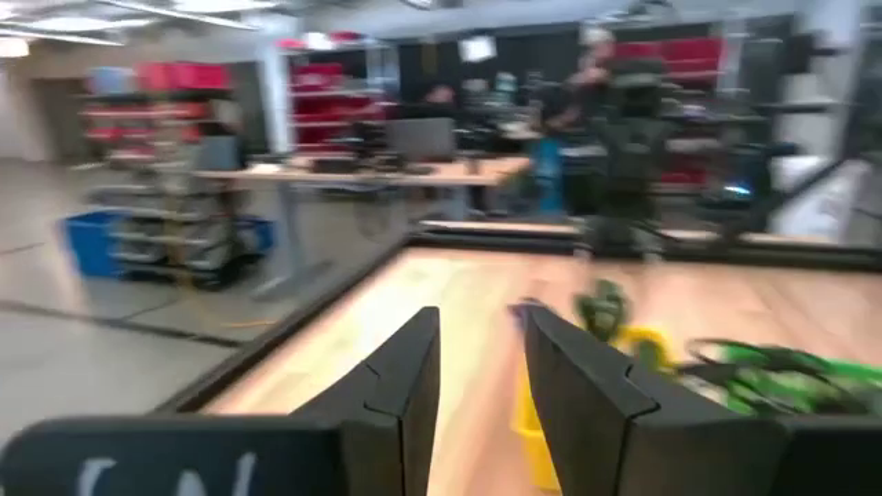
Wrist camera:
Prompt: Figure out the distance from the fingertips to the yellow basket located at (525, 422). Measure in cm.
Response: 20.3

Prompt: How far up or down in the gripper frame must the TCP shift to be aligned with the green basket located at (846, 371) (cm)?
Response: 13.3 down

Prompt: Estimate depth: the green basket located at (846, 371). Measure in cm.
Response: 31.7

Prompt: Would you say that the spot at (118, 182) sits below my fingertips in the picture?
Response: no

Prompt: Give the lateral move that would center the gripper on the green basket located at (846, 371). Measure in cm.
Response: 27.8 to the right

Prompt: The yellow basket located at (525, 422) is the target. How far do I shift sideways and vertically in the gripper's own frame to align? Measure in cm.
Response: 4.1 to the right and 14.5 down

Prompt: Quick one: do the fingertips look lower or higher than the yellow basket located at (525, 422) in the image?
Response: higher

